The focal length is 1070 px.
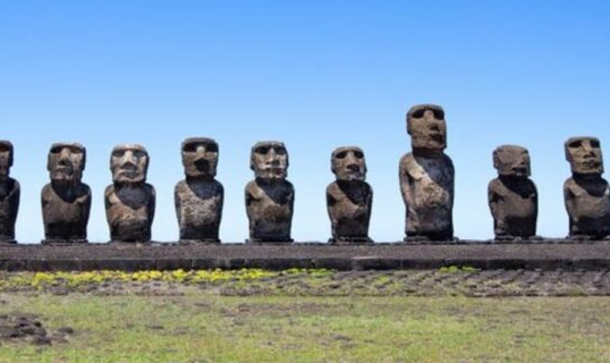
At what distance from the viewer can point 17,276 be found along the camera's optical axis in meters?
19.4

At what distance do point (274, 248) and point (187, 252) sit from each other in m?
1.78

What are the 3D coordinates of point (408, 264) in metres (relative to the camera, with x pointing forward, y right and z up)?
(20.84, 2.01, -1.62)

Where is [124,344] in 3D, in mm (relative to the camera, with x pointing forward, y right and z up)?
(10488, -1783, -1604)

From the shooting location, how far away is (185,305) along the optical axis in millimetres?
14456

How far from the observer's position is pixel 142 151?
2373cm

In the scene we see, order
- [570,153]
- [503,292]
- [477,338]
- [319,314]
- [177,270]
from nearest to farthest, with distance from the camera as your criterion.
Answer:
[477,338]
[319,314]
[503,292]
[177,270]
[570,153]

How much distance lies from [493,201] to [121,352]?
1517 centimetres

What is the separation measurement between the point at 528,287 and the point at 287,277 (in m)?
4.30

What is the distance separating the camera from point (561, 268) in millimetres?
20614

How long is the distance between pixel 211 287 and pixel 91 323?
5.44 metres

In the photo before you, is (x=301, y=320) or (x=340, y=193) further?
(x=340, y=193)

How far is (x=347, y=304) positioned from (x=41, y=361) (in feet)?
19.7

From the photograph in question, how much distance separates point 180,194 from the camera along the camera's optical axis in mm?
23524

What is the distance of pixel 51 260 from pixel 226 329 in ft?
32.4

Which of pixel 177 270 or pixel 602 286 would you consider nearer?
pixel 602 286

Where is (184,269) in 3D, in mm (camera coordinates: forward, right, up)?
(20726, -2350, -1710)

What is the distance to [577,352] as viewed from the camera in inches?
395

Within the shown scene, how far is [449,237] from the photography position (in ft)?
76.8

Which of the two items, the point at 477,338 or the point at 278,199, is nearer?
the point at 477,338

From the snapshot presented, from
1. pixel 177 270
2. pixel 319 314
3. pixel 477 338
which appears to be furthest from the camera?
pixel 177 270

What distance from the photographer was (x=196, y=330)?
38.0 feet

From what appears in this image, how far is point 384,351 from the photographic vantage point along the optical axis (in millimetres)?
10102
